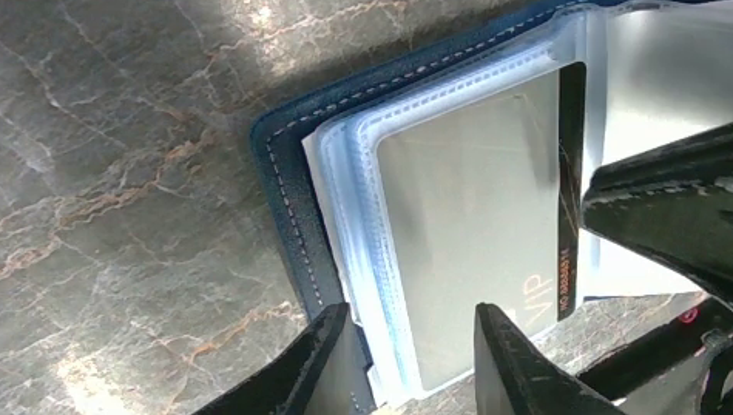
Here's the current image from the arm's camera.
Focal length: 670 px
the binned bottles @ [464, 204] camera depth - no binned bottles in view
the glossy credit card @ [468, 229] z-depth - 0.165 meters
